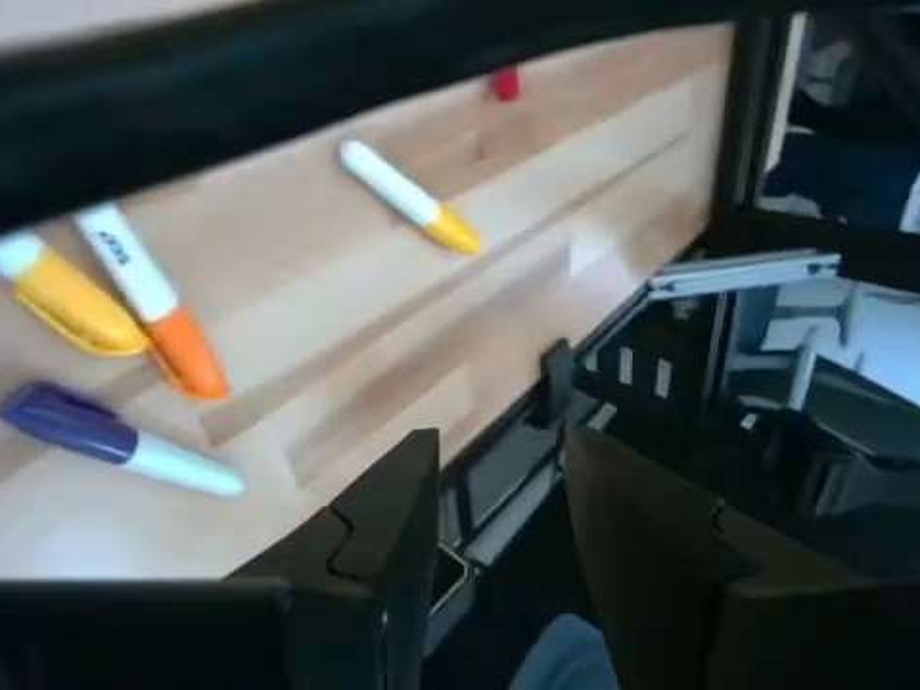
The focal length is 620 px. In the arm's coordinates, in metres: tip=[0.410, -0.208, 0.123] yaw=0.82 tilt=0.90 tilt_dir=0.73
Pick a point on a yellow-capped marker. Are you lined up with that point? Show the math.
Yellow-capped marker: pixel (58, 294)
Going straight down, the gripper lands at: (161, 313)
Offset right in the picture ≈ -0.025 m
Offset up in the picture ≈ 0.012 m
Picture right, in the arm's axes = (cos(yaw), sin(yaw)) = (cos(0.82), sin(0.82)) = (0.682, 0.731)
Picture up, in the arm's axes = (-sin(yaw), cos(yaw)) = (-0.731, 0.682)
Move = offset right × picture right + offset up × picture up = -0.025 × (0.682, 0.731) + 0.012 × (-0.731, 0.682) = (-0.026, -0.010) m
Goal = tip + move = (0.410, -0.208) + (-0.026, -0.010) = (0.384, -0.218) m
Distance to move = √((-0.026)² + (-0.010)²) = 0.028 m
Lined up (within 0.02 m)? 0.028 ≥ 0.02, so no
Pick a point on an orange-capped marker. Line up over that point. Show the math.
Orange-capped marker: pixel (183, 345)
Going straight down, the gripper lands at: (161, 313)
Offset right in the picture ≈ 0.005 m
Offset up in the picture ≈ -0.012 m
Picture right, in the arm's axes = (cos(yaw), sin(yaw)) = (cos(0.82), sin(0.82)) = (0.682, 0.731)
Picture up, in the arm's axes = (-sin(yaw), cos(yaw)) = (-0.731, 0.682)
Move = offset right × picture right + offset up × picture up = 0.005 × (0.682, 0.731) + (-0.012) × (-0.731, 0.682) = (0.012, -0.005) m
Goal = tip + move = (0.410, -0.208) + (0.012, -0.005) = (0.422, -0.213) m
Distance to move = √(0.012² + (-0.005)²) = 0.013 m
Lined up to begin with (within 0.02 m)? 0.013 < 0.02, so yes
